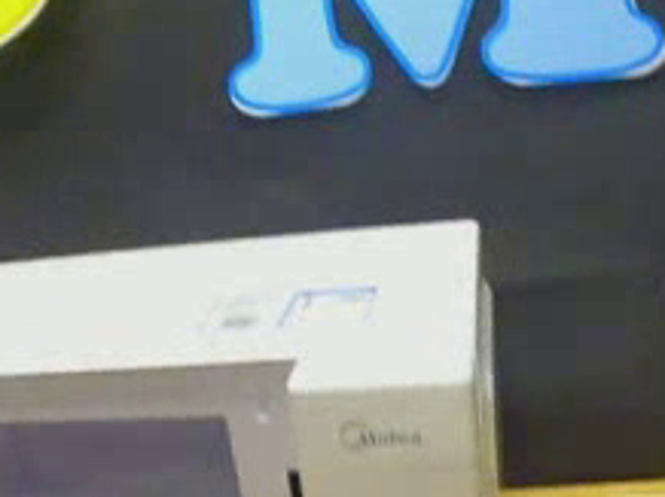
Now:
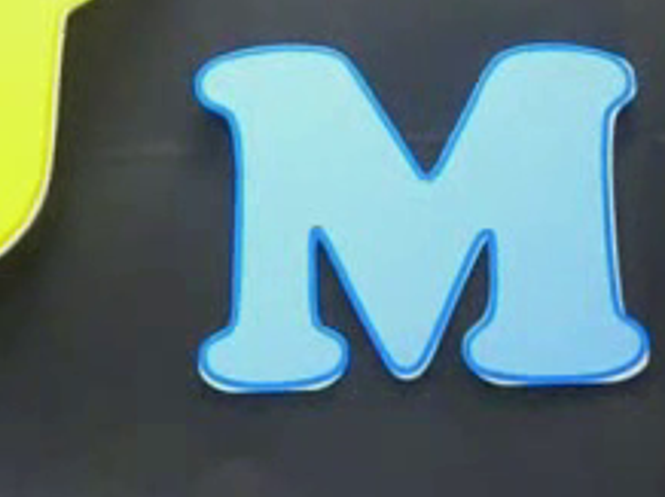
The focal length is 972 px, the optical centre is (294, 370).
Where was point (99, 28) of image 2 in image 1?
out of view
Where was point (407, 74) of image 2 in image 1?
out of view
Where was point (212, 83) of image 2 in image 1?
out of view
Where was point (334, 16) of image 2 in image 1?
out of view
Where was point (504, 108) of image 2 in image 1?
out of view
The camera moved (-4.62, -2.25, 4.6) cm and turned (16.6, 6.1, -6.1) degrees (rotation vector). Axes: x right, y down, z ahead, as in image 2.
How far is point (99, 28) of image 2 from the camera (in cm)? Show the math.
Same point in image 1: out of view, so can't triangulate
Depth ≈ 76.9 cm
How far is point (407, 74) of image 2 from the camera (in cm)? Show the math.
Same point in image 1: out of view, so can't triangulate
Depth ≈ 75.3 cm
